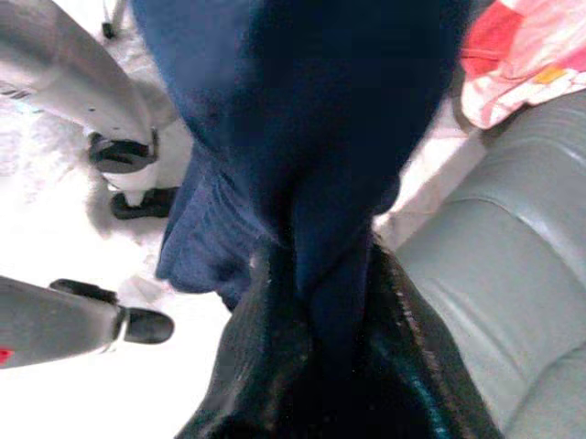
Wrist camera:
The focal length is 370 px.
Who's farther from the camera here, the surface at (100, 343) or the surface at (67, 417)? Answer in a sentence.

Between the surface at (100, 343) and the surface at (67, 417), the one lying at greater depth is the surface at (67, 417).

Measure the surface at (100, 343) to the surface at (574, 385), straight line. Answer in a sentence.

The surface at (100, 343) and the surface at (574, 385) are 57.6cm apart.

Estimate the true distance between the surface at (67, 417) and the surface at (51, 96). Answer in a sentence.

Between the surface at (67, 417) and the surface at (51, 96), the distance is 59.3cm.

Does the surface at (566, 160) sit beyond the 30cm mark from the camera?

yes

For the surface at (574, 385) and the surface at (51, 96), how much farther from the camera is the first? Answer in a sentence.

The additional distance from the camera to the surface at (574, 385), beyond the surface at (51, 96), is 11.0cm.

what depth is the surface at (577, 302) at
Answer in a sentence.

From the lens, the surface at (577, 302) is about 48.4cm away.

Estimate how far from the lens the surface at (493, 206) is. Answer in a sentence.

The photo places the surface at (493, 206) at a depth of 51.5cm.

